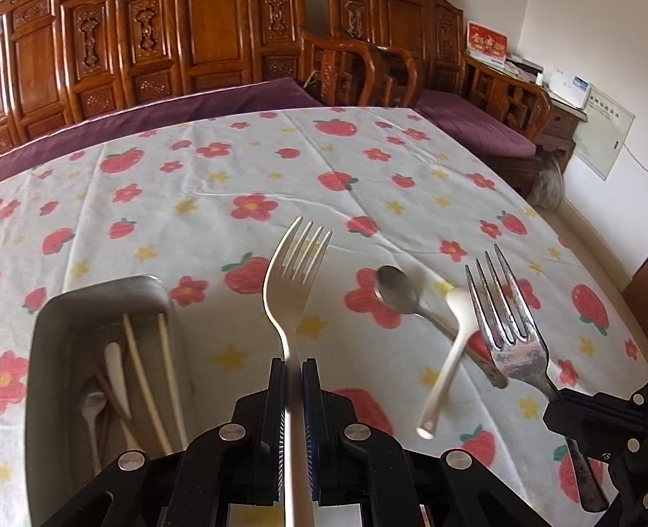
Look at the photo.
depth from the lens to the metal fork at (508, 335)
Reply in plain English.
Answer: The image puts the metal fork at (508, 335) at a depth of 11.7 centimetres.
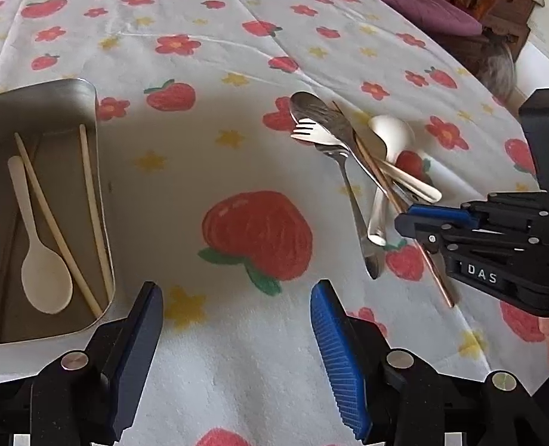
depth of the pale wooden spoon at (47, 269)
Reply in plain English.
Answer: The image puts the pale wooden spoon at (47, 269) at a depth of 20.0 centimetres.
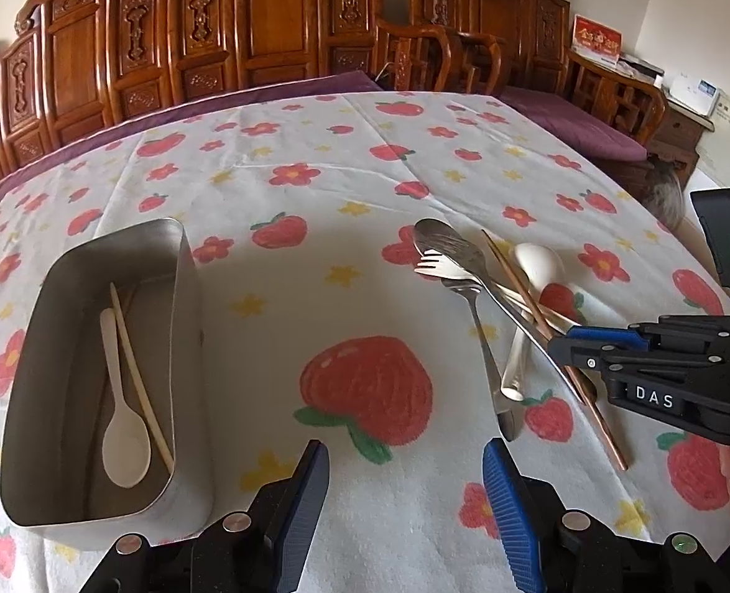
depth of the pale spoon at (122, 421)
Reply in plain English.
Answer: The image puts the pale spoon at (122, 421) at a depth of 18.7 centimetres.
